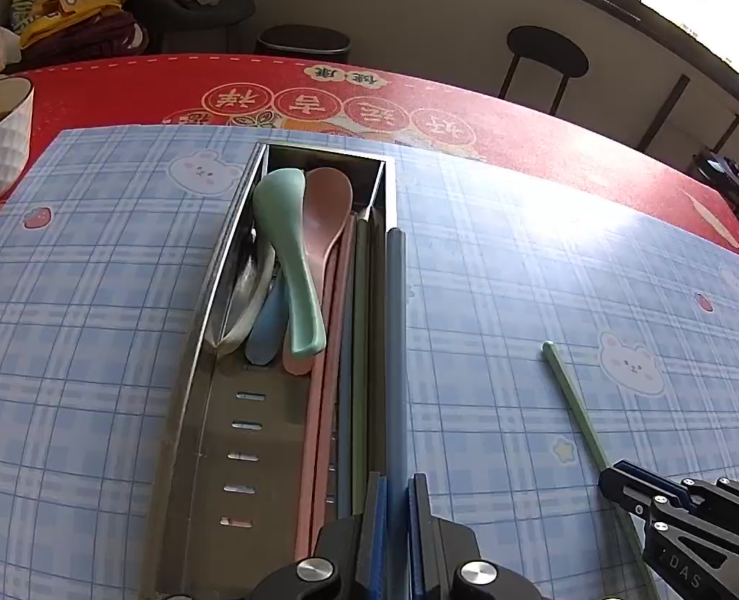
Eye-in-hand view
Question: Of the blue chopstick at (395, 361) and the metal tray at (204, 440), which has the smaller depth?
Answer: That's the blue chopstick.

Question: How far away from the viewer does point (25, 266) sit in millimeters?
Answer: Roughly 233mm.

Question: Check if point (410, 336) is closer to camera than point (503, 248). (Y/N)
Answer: Y

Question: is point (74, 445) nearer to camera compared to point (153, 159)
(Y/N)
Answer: Y

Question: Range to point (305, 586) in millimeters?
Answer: I'd estimate 63mm.

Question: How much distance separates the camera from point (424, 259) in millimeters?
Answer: About 303mm from the camera.

